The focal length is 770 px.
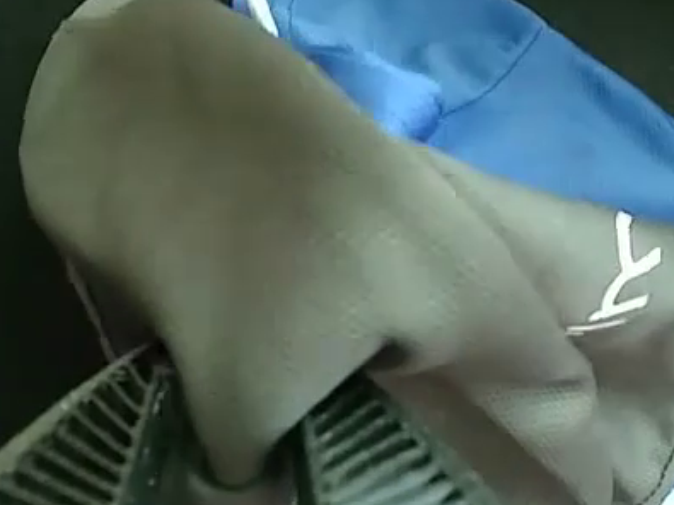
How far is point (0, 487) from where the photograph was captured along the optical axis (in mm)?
90

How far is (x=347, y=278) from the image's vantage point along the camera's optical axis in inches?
4.65

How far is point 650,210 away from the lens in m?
0.26

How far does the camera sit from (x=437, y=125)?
0.27 metres

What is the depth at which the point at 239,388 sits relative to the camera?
4.59 inches

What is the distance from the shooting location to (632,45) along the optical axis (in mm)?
278

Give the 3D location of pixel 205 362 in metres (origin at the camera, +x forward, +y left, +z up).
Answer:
(0.120, 0.021, -0.017)

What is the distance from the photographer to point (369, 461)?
3.99 inches

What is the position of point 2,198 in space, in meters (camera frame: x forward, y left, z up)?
(0.276, 0.123, 0.020)

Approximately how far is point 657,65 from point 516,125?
0.05m

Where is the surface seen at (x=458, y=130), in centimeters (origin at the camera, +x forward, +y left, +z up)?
(27.2, -4.2, 4.2)

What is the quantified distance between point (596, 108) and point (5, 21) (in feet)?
0.72

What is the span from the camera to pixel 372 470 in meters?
0.10

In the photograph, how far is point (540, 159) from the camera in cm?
26.5

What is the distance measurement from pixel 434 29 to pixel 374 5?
0.02m

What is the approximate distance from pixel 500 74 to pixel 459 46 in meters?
0.02

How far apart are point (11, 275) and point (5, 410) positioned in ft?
0.15
